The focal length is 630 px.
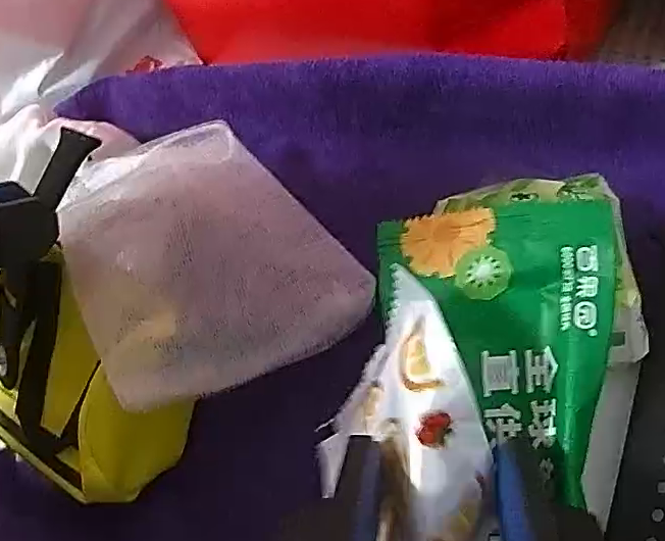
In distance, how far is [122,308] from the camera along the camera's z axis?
0.191 m

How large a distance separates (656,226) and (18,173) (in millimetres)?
239

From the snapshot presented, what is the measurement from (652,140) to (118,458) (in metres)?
0.198

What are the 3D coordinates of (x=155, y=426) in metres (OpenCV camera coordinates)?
(-0.057, 0.048, 0.190)

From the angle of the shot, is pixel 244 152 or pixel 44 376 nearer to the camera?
pixel 44 376

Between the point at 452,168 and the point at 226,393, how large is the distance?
4.42 inches

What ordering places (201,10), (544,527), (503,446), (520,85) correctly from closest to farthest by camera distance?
(544,527) → (503,446) → (520,85) → (201,10)

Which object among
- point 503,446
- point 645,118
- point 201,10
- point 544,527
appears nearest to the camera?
point 544,527

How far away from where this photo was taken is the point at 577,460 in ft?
0.365

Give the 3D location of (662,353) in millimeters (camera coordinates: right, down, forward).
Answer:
(75, 19, 129)

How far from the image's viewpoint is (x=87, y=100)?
30.2 cm

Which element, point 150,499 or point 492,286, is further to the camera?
point 150,499

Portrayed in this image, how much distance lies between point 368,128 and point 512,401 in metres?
0.148

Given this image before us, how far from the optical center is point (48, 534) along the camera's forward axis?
0.178 metres

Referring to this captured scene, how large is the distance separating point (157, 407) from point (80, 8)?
25.7cm

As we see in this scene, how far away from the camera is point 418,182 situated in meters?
0.228

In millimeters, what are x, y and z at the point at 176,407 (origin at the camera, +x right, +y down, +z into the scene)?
(-51, 43, 195)

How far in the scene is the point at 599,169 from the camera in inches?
7.70

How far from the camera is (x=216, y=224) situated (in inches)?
8.35

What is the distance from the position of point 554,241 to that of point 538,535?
0.064 m

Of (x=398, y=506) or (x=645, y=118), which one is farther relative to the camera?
(x=645, y=118)

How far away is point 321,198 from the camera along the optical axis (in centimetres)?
24.3

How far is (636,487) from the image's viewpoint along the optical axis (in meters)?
0.111
